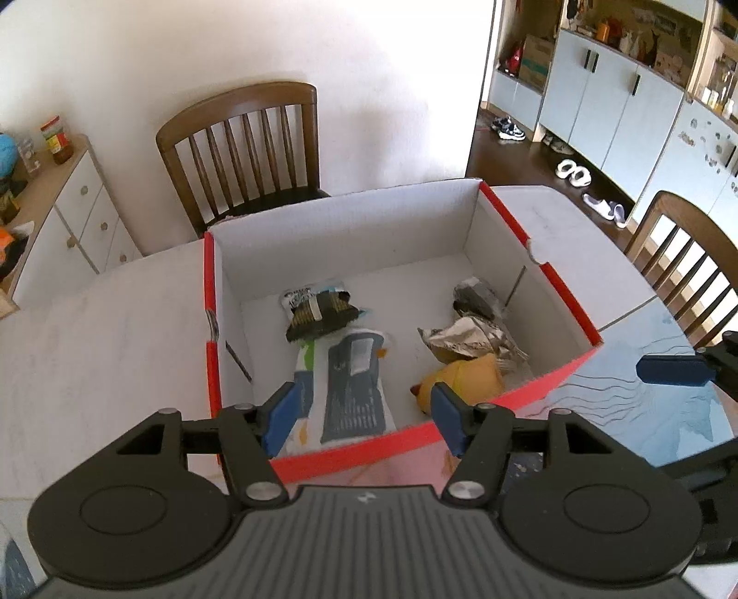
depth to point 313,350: 0.30 metres
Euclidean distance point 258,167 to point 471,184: 0.80 metres
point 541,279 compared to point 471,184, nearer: point 541,279
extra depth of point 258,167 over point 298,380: 0.65 metres
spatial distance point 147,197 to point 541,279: 1.11 metres
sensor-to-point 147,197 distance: 0.91 metres
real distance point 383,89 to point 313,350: 0.95 metres
